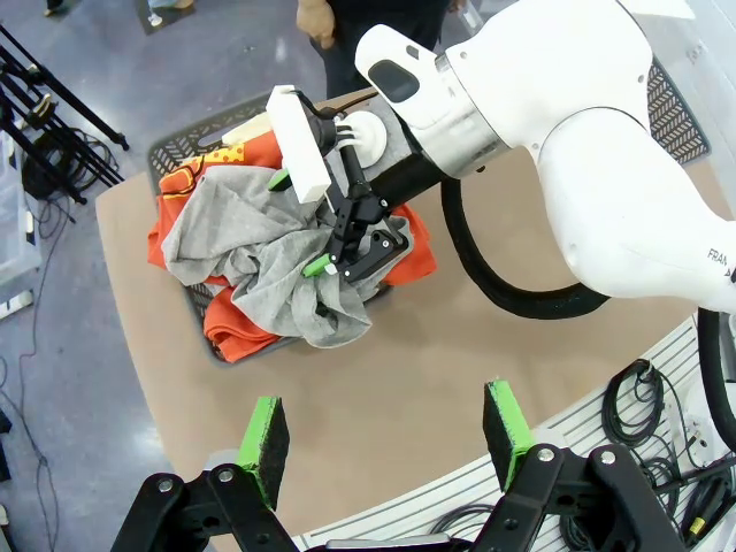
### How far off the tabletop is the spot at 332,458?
0.0 centimeters

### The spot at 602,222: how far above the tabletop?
38.3 centimeters

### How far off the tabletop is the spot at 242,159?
17.1 centimeters

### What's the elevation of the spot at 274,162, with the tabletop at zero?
16.4 centimeters

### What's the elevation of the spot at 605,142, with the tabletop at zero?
38.8 centimeters

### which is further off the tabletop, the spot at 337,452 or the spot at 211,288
The spot at 211,288

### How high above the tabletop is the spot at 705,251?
40.3 centimeters

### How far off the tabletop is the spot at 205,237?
18.2 centimeters

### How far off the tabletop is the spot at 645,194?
39.9 centimeters

